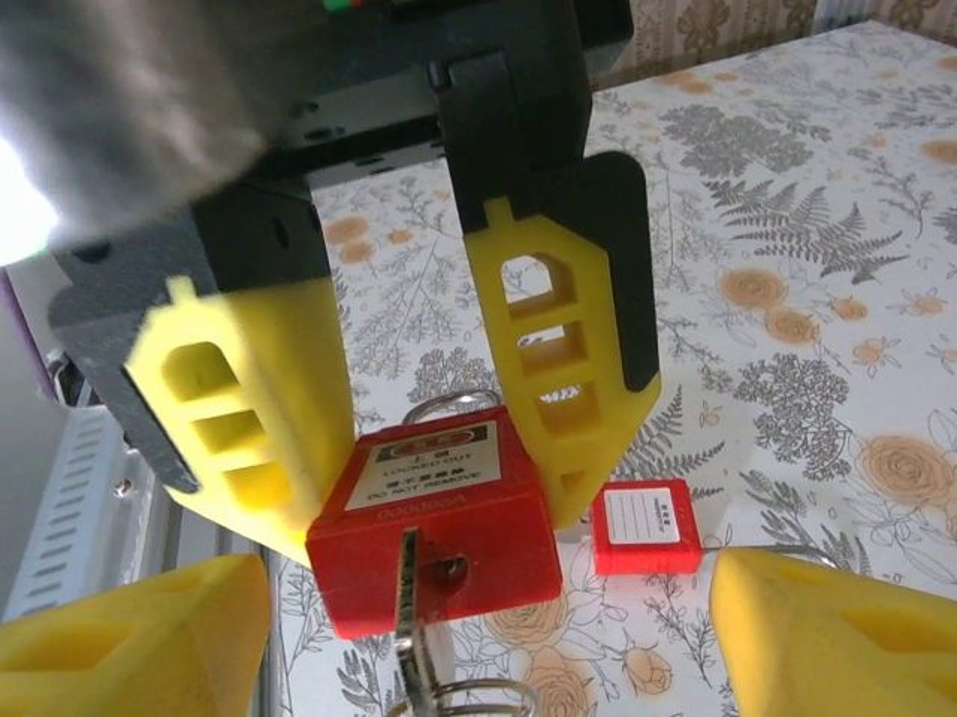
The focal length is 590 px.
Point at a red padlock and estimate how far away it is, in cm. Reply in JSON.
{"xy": [428, 523], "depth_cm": 8.9}
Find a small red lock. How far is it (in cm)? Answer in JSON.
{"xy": [642, 526], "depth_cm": 25.7}
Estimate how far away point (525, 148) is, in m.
0.075
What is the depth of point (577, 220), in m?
0.080
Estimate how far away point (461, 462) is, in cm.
10.5
